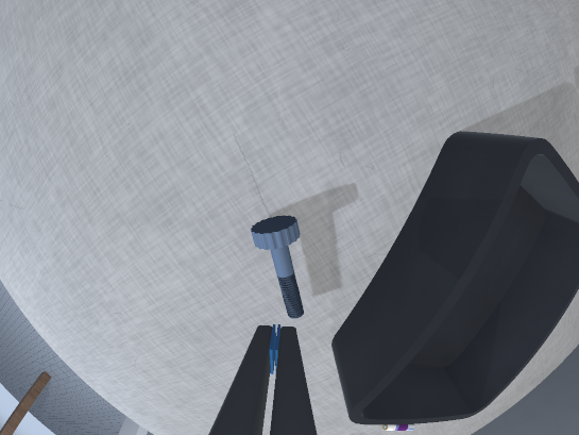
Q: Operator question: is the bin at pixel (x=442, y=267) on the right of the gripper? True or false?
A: true
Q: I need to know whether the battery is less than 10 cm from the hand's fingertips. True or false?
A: false
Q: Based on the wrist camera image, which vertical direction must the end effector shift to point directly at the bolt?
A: up
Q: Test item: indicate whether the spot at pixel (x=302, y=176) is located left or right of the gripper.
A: right
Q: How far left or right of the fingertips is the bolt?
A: left 0.3 cm
